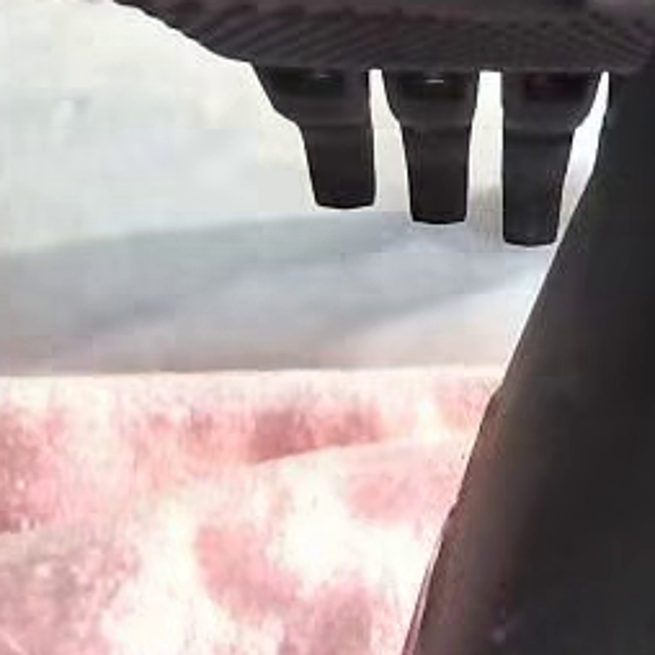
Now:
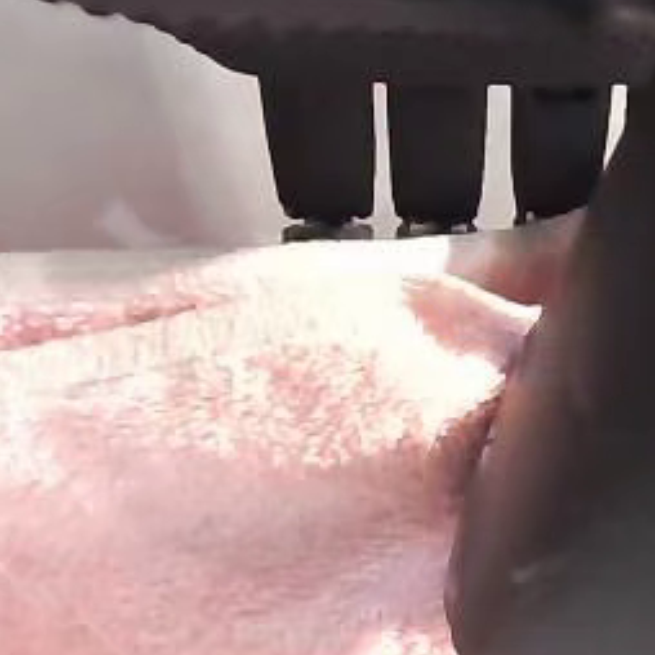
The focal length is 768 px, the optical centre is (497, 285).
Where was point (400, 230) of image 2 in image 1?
moved
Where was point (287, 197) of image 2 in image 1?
moved
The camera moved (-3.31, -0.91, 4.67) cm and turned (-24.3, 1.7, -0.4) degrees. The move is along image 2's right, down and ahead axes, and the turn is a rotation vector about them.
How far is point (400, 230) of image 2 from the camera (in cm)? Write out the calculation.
In image 1: it moved, so can't triangulate
Depth ~ 6.8 cm
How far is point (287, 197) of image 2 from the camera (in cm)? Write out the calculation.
In image 1: it moved, so can't triangulate
Depth ~ 5.7 cm
